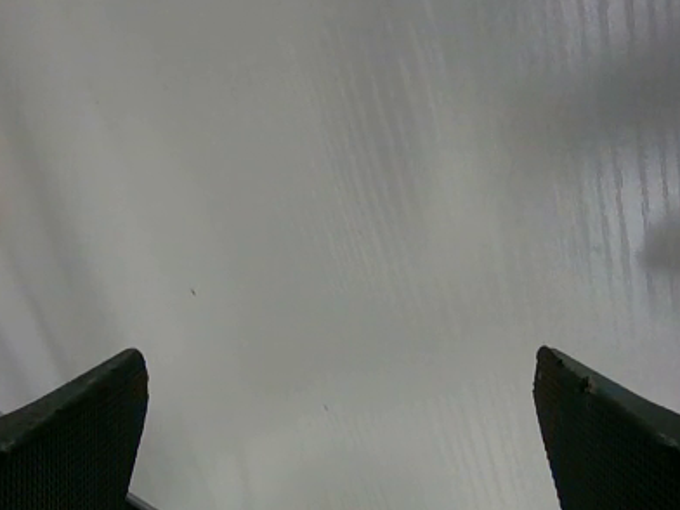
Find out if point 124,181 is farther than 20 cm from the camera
yes
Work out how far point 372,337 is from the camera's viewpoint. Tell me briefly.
Looking through the camera, point 372,337 is about 23.5 cm away.
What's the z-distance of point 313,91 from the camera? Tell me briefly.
Point 313,91 is at a depth of 20.3 cm.
